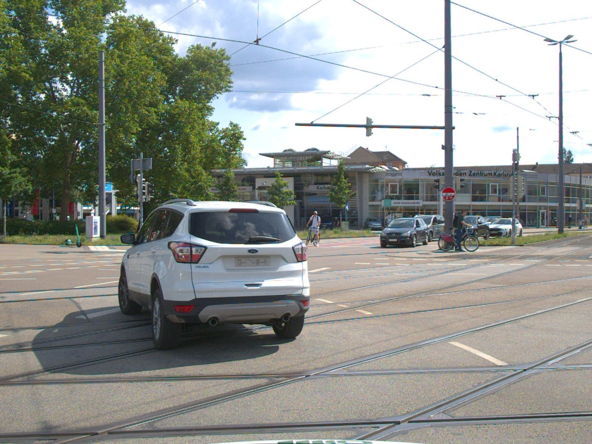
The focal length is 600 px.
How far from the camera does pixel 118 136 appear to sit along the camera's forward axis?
45.4m

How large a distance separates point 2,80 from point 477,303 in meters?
36.8

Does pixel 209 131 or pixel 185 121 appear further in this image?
pixel 209 131

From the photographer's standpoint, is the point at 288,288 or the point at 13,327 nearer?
the point at 288,288

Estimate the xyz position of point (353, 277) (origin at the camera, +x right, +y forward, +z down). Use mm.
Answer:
(1454, 15029, 1328)

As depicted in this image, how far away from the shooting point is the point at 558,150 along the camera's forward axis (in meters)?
45.6

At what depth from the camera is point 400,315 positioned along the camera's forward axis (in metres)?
9.29

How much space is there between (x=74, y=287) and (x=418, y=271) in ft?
29.7

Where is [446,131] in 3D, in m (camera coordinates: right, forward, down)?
(6.84, 27.07, -3.93)

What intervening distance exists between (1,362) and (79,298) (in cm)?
535

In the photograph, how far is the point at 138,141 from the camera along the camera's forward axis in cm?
5021

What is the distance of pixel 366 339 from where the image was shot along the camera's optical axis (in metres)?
7.37

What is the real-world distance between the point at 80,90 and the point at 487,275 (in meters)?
44.4

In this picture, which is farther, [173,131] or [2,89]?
[173,131]

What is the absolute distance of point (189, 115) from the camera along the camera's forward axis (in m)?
49.7

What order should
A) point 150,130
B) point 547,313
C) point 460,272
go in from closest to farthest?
point 547,313 < point 460,272 < point 150,130

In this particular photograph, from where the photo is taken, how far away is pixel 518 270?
16.8 metres

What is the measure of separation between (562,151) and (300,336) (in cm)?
4372

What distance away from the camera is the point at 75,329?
8.16 metres

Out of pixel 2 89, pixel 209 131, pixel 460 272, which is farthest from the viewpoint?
pixel 209 131

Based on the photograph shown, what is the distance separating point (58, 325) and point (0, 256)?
17323mm

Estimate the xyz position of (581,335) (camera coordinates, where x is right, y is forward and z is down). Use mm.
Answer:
(3683, 7729, 1391)

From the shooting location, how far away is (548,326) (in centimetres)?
824
